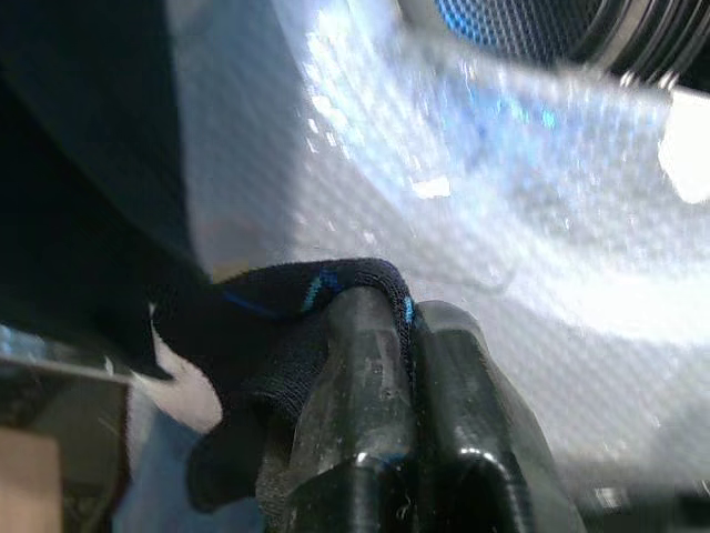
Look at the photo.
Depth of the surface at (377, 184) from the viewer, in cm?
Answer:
Around 21.4 cm.
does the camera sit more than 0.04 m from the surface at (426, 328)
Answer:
yes
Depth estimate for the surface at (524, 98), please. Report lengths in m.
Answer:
I'd estimate 0.206 m.
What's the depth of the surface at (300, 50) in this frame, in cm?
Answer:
I'd estimate 19.5 cm.
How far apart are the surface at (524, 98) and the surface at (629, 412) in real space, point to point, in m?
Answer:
About 0.191 m apart.
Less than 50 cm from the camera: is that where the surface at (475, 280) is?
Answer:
yes
